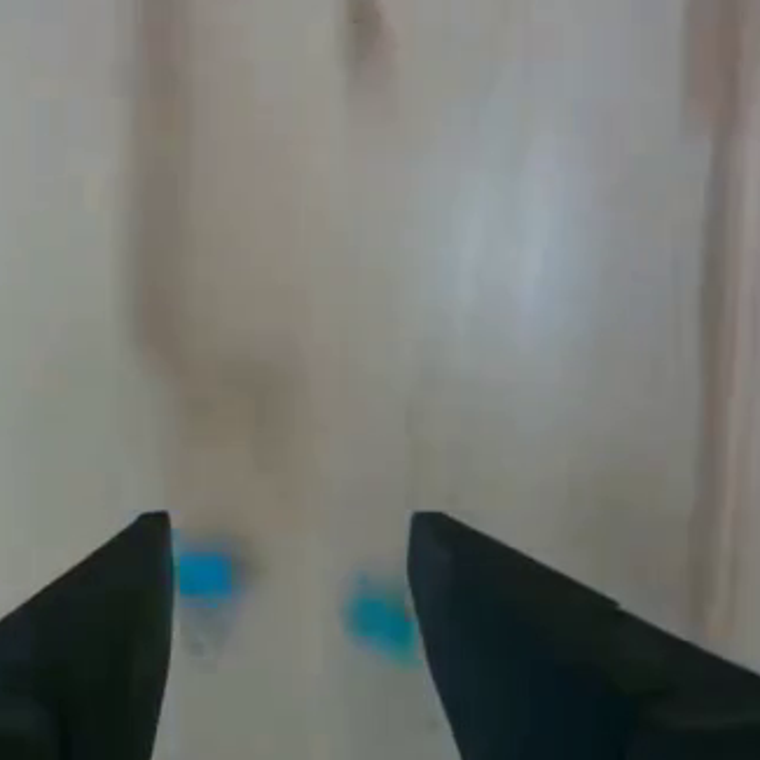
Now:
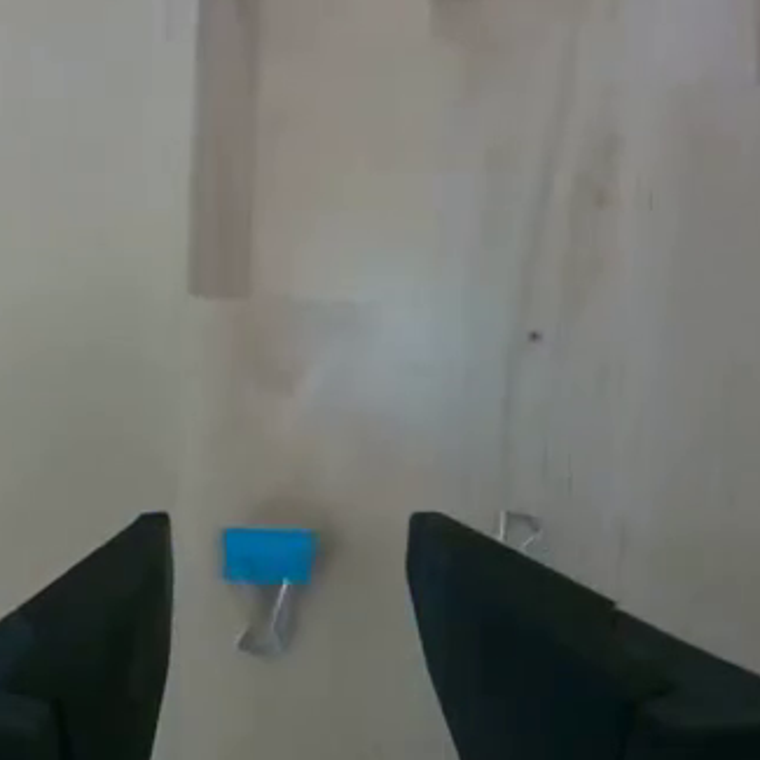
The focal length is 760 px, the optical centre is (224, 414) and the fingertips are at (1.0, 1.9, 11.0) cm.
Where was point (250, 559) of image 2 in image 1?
[188, 577]
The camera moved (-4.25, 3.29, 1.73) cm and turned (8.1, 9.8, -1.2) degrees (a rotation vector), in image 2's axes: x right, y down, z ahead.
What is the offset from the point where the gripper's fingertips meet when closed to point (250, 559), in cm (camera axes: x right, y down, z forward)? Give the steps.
In image 1: (188, 577)
Lens distortion: small
With the camera's turn undone = (188, 577) rotated by (-8.1, -9.8, 1.2) degrees = (46, 697)
Shift in x = 46 - 250 = -204 px
Pixels from centre = 46 - 224 = -178 px
Depth = (focal length * move right - pixels from centre * move ahead) / shift = (760 * (-4.25) - (-178) * 1.73) / (-204) = (-3230 - (-307.94)) / (-204) = -2922.06 / (-204) = 14.3 cm
Right of the camera = (x - centre x) * depth / focal length = (250 - 224) * 14.3 / 760 = 0.5 cm
Down from the camera = (y - centre y) * depth / focal length = (559 - 414) * 14.3 / 760 = 2.7 cm
From the fingertips = (right, down, depth) - fingertips = (0.5, 2.7, 14.3) - (1.0, 1.9, 11.0) = (-0.5, 0.8, 3.3) cm
If I closed now, would that point be between the fingertips? no
